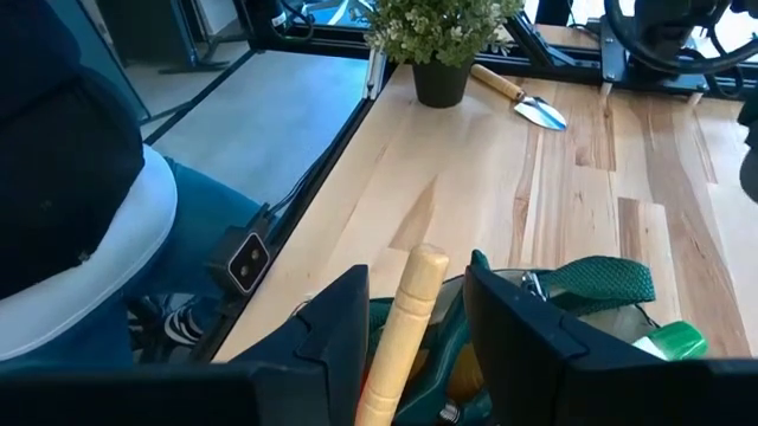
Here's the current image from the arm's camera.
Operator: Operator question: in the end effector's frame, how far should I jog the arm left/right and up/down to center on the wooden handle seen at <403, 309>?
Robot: left by 4 millimetres; down by 35 millimetres
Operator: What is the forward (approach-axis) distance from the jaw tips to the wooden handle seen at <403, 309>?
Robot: 34 millimetres
